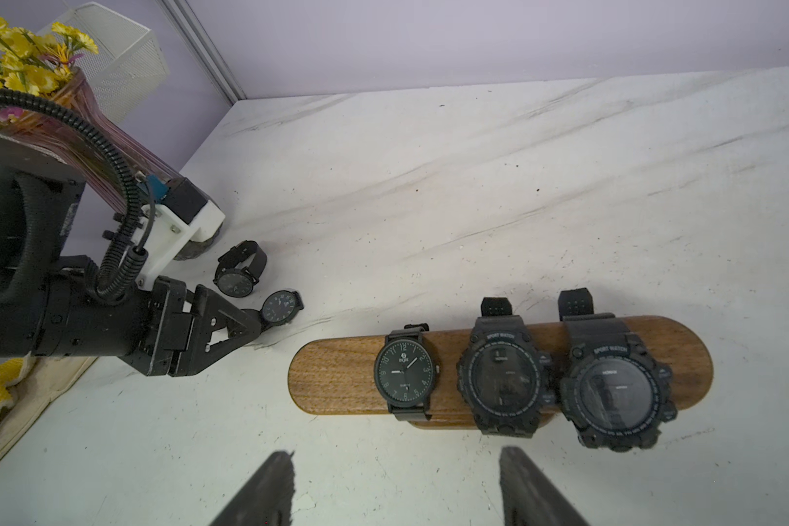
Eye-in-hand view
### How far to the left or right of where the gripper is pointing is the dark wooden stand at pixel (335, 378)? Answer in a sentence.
Seen from the wrist camera, the dark wooden stand at pixel (335, 378) is offset from the fingertips by 4.1 cm left.

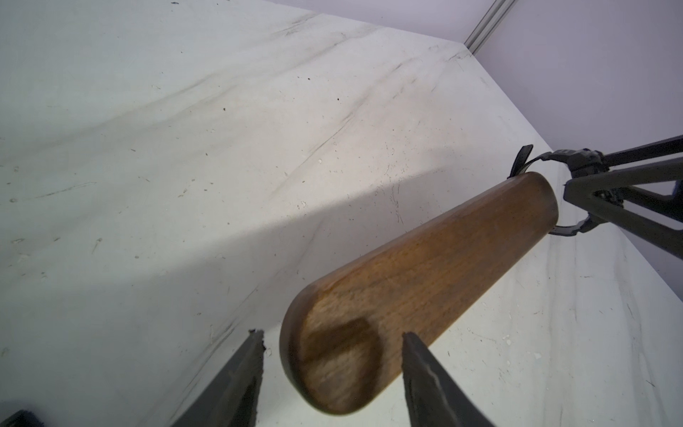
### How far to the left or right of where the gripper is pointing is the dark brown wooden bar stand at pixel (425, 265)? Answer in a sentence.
Seen from the wrist camera, the dark brown wooden bar stand at pixel (425, 265) is offset from the fingertips by 4.7 cm right.

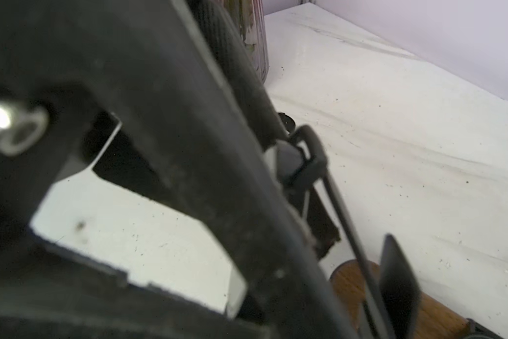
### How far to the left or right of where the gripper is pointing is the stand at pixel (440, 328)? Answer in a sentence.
Seen from the wrist camera, the stand at pixel (440, 328) is offset from the fingertips by 11.4 cm right.

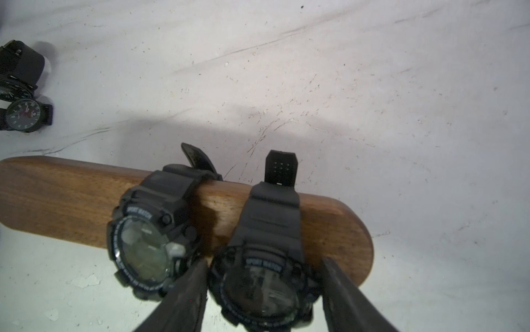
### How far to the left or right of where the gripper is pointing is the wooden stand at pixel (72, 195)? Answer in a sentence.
Seen from the wrist camera, the wooden stand at pixel (72, 195) is offset from the fingertips by 12.4 cm left.

